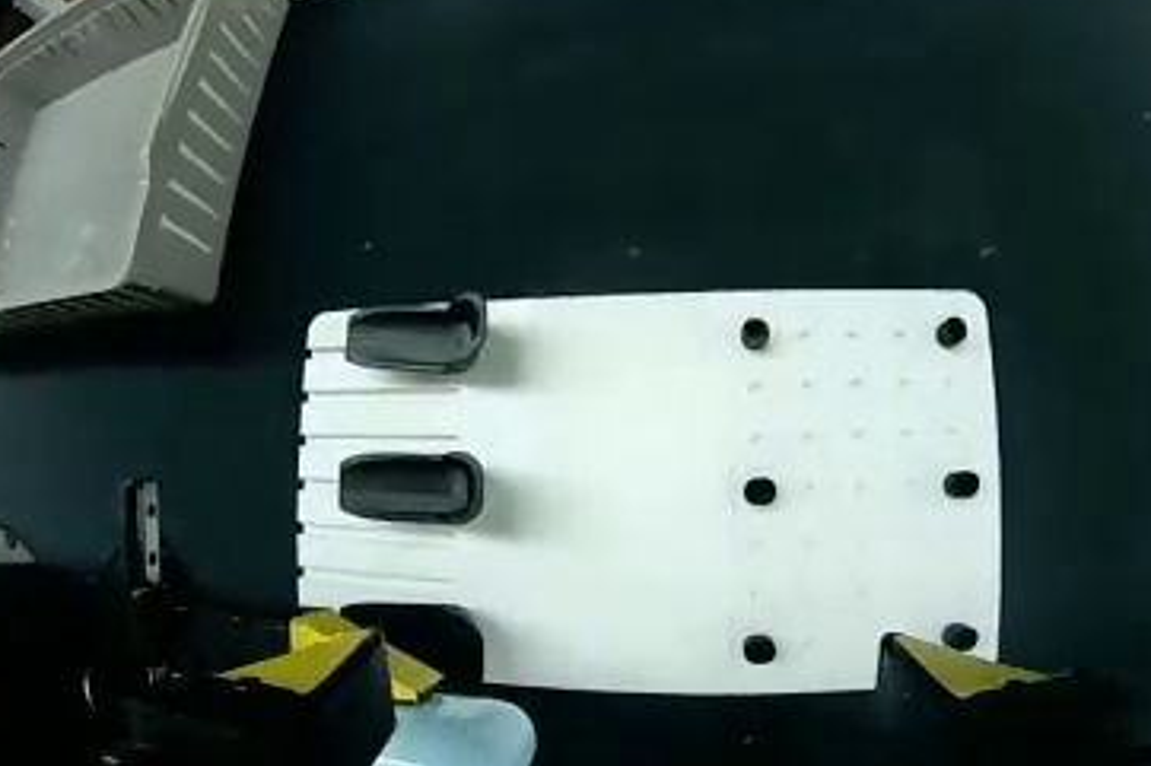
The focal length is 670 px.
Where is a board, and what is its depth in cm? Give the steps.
Position in the image: (653, 491)
Endpoints: (648, 294), (648, 694)
Apparent size = 694 - 294 = 400 px
Actual size ≈ 16.1 cm
Depth = focal length · actual size / apparent size = 670 · 16.1 / 400 = 27.0 cm
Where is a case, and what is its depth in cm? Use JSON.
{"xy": [446, 758], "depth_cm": 13.5}
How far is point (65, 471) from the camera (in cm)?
31.0
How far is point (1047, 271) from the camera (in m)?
0.26
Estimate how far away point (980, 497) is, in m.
0.24
